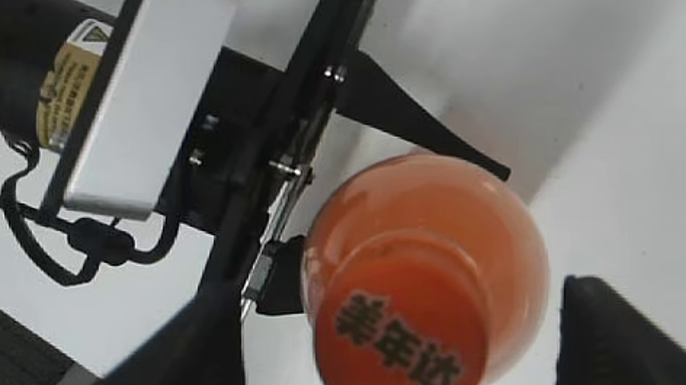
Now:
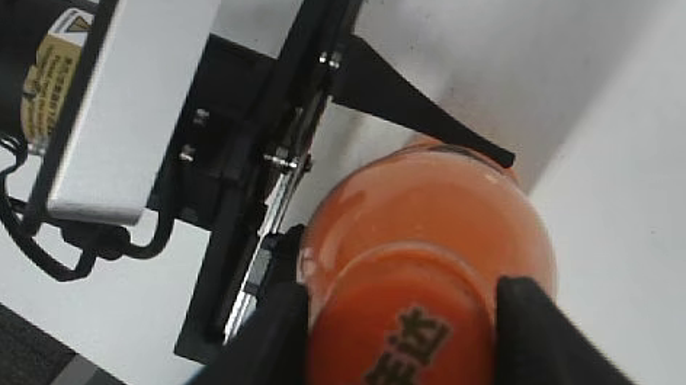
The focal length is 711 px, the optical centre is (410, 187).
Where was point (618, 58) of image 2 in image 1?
[612, 83]
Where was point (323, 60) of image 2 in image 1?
[328, 74]
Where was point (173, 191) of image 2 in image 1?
[181, 194]
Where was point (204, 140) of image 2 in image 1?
[212, 144]
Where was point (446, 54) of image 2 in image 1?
[446, 75]
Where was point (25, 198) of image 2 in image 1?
[36, 201]
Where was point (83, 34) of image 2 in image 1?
[100, 43]
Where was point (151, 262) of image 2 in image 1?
[154, 269]
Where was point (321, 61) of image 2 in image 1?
[327, 75]
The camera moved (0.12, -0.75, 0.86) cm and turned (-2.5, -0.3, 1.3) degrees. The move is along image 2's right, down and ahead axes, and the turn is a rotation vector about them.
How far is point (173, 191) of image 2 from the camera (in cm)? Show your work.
In image 1: (181, 194)
Lens distortion: small
Without the rotation = (181, 194) rotated by (2.5, 0.3, -1.3) degrees = (185, 168)
Parallax in y = 168 - 191 = -23 px
Pixels from centre = 168 - 187 = -19 px
Depth = (focal length * move down - pixels from centre * move ahead) / parallax = (711 * (-0.75) - (-19) * 0.86) / (-23) = (-533.25 - (-16.34)) / (-23) = -516.91 / (-23) = 22.5 cm
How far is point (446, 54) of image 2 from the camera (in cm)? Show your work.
In image 1: (446, 75)
Lens distortion: small
Without the rotation = (446, 75) rotated by (2.5, 0.3, -1.3) degrees = (447, 42)
Parallax in y = 42 - 54 = -12 px
Pixels from centre = 42 - 187 = -145 px
Depth = (focal length * move down - pixels from centre * move ahead) / parallax = (711 * (-0.75) - (-145) * 0.86) / (-12) = (-533.25 - (-124.7)) / (-12) = -408.55 / (-12) = 34.0 cm
